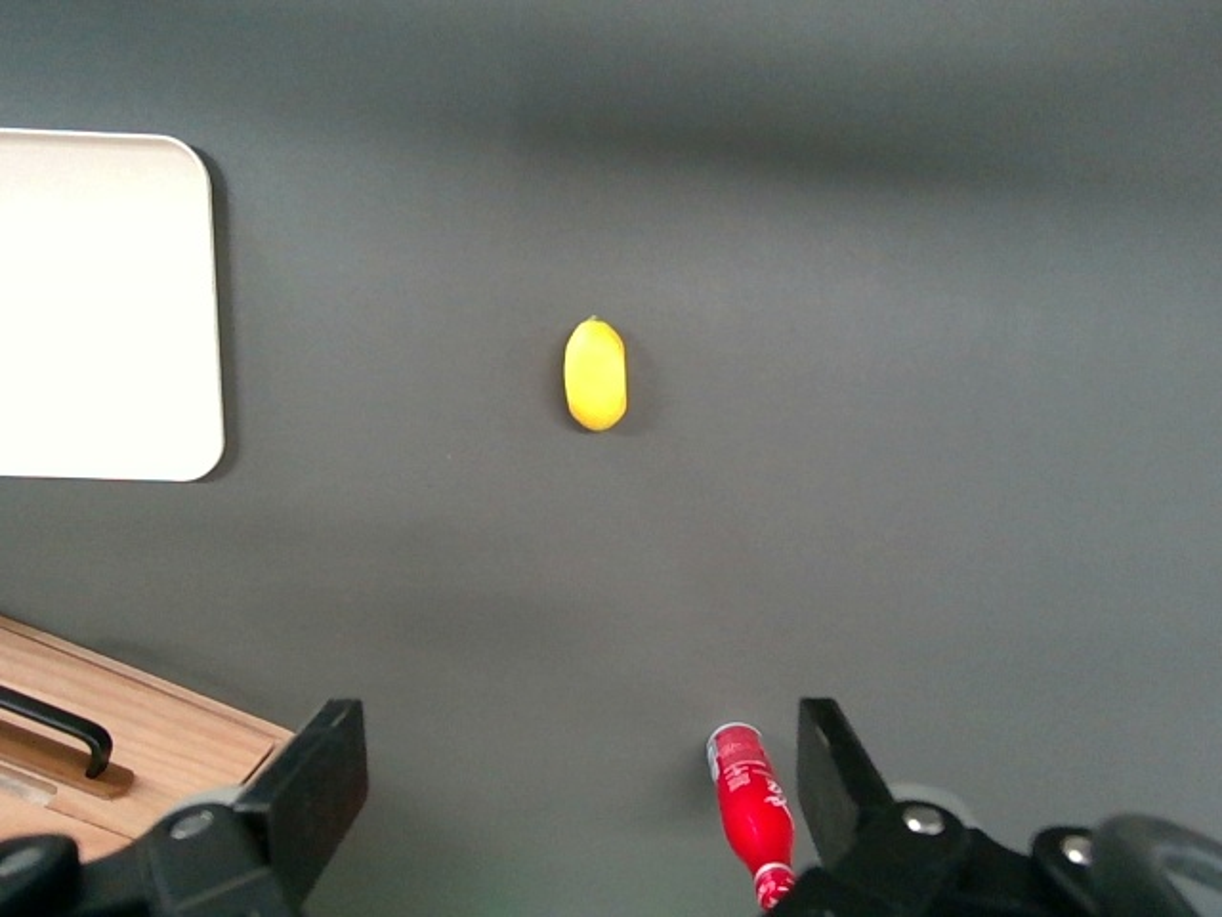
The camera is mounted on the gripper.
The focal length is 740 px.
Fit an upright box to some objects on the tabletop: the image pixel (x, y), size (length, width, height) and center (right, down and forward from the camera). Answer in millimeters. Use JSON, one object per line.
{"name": "yellow mango", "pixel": [594, 365], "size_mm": [82, 47, 44], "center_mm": [-12, -66, 576]}

